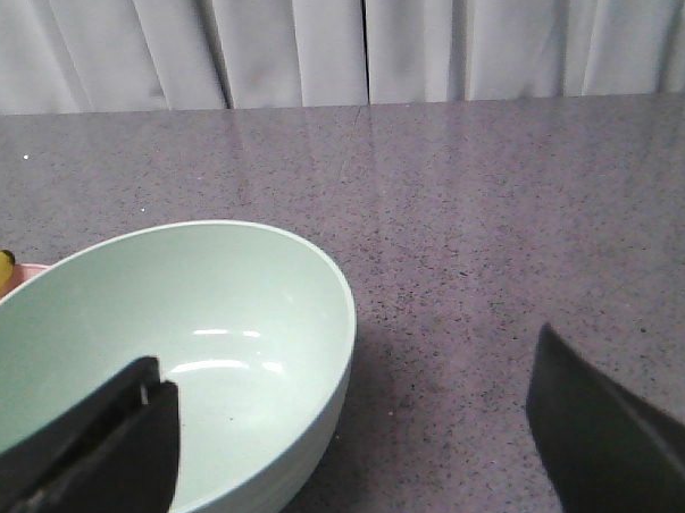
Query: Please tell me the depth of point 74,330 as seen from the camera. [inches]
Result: 13.2
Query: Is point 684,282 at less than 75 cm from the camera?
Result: yes
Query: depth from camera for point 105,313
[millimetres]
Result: 347
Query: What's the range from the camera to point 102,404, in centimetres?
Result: 9.2
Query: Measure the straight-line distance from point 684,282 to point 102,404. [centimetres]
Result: 43.2
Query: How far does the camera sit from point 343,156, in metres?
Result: 0.623
